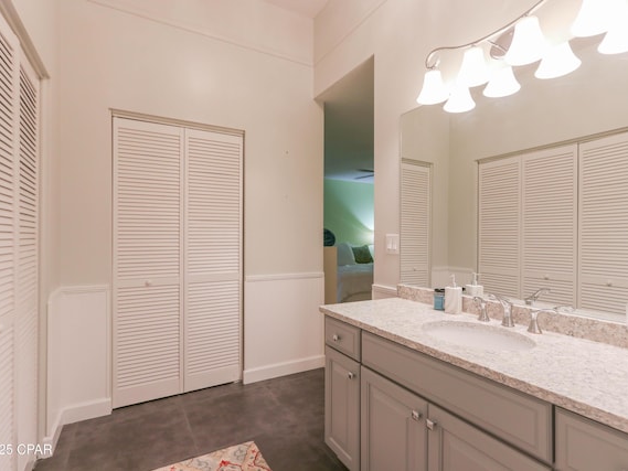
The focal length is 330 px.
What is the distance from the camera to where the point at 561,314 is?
130 centimetres

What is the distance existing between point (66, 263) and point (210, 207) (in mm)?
1038

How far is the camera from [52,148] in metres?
2.10

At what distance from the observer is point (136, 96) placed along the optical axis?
2504 millimetres

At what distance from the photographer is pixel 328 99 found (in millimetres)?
3264

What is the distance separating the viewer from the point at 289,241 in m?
3.13

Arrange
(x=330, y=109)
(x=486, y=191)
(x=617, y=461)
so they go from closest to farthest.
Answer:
1. (x=617, y=461)
2. (x=486, y=191)
3. (x=330, y=109)

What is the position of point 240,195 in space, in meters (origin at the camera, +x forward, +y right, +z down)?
(2.93, -0.64, -0.35)

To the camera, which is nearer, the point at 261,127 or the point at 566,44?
the point at 566,44

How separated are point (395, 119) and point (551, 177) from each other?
3.59ft

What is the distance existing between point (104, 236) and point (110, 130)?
2.51ft

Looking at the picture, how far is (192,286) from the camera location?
2742 millimetres

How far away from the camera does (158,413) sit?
7.97 feet

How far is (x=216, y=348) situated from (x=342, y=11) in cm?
302

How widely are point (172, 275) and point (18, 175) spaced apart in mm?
1302

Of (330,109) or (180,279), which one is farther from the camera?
(330,109)

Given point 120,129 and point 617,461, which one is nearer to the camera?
point 617,461

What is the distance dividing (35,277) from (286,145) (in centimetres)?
207

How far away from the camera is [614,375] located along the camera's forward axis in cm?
90

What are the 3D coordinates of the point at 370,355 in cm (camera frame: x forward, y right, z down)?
(152, 26, 55)

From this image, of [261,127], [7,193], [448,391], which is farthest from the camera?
[261,127]

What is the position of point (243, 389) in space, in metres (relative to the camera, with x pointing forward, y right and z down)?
(2.79, -0.59, 1.29)

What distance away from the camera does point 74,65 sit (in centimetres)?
233
